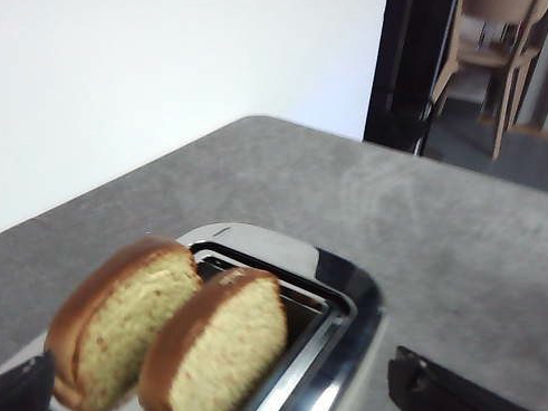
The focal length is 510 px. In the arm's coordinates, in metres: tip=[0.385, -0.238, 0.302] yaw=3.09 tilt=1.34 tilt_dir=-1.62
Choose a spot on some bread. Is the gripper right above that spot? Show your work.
Bread: pixel (222, 363)
Where the gripper would land: below the image
Offset right in the image ≈ -0.001 m
Offset up in the image ≈ 0.085 m
Image right, in the arm's axes = (cos(yaw), sin(yaw)) = (cos(3.09), sin(3.09)) = (-0.999, 0.052)
Image up, in the arm's axes = (-sin(yaw), cos(yaw)) = (-0.052, -0.999)
Move = offset right × image right + offset up × image up = -0.001 × (-0.999, 0.052) + 0.085 × (-0.052, -0.999) = (-0.003, -0.085) m
Goal = tip + move = (0.385, -0.238) + (-0.003, -0.085) = (0.382, -0.323) m
Distance to move = √((-0.003)² + (-0.085)²) = 0.085 m
Lined up (within 0.02 m)? 0.085 ≥ 0.02, so no
